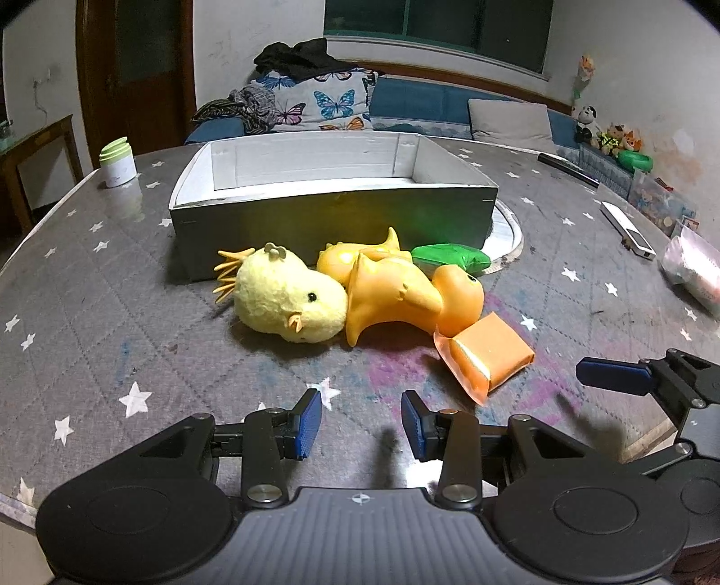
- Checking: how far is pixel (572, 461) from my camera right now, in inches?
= 2.5
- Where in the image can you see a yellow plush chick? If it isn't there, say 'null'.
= (288, 302)
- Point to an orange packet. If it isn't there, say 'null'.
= (488, 356)
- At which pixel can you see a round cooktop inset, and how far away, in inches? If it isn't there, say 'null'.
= null
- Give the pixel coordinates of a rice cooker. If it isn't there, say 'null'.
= null
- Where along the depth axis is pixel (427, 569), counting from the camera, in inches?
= 1.6
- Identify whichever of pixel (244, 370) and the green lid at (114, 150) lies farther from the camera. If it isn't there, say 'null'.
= green lid at (114, 150)
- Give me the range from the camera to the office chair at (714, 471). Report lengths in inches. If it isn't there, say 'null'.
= null
